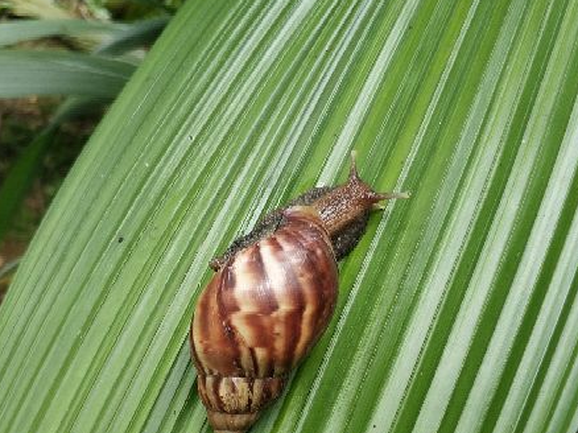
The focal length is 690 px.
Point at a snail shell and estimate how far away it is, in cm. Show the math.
Pixel: (272, 301)
Edges: (209, 423), (354, 164)
Size in pixels = sqrt((354 - 209)**2 + (423 - 164)**2) = 297 px
Actual size ~ 7.2 cm
Depth = focal length * actual size / size in pixels = 690 * 7.2 / 297 = 16.7 cm
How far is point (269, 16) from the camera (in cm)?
19.5
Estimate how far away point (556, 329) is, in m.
0.144
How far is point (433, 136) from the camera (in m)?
0.165
